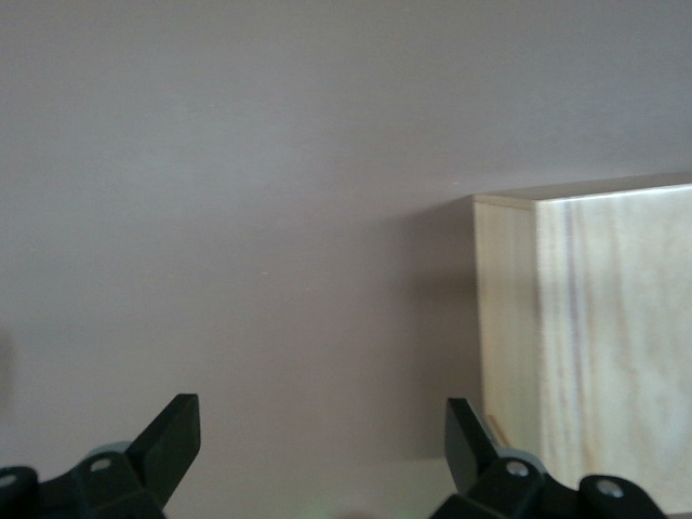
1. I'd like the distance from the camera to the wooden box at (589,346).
40.1 cm
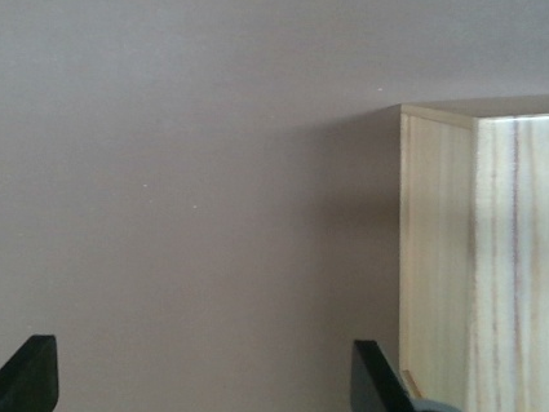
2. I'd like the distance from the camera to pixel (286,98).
57.8 cm
